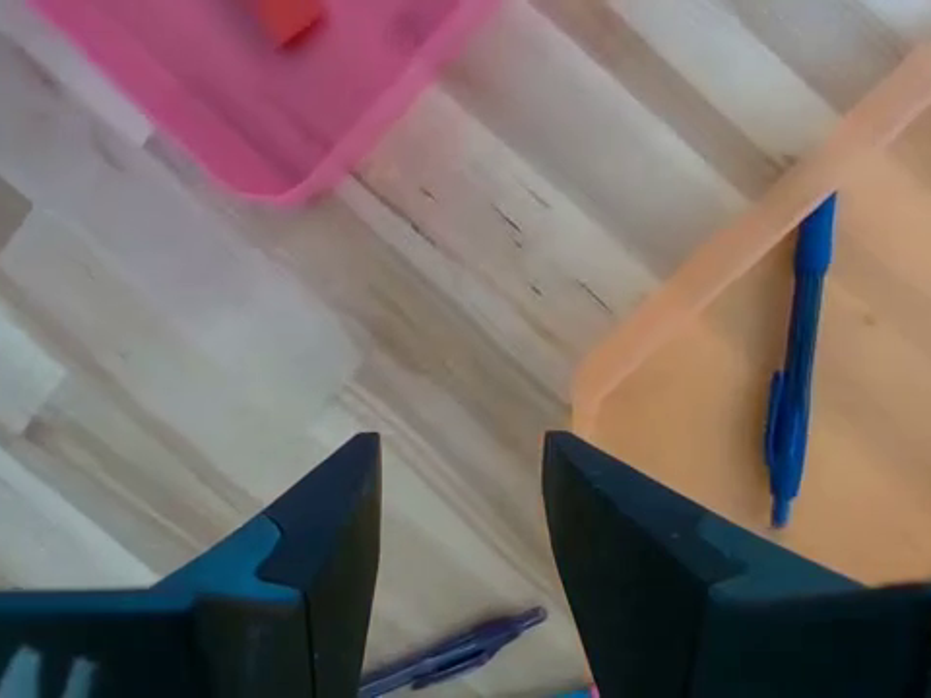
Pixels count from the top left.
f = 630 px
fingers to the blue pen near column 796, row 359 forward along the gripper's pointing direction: 0.126 meters
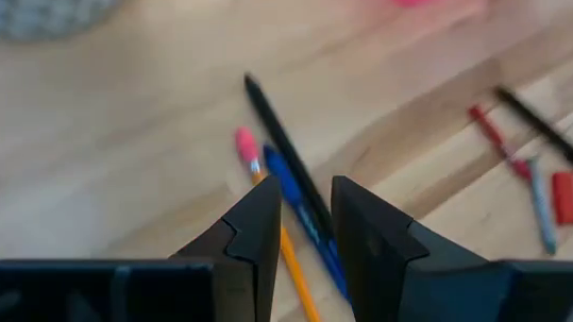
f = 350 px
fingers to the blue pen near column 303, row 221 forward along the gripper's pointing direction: 0.111 meters
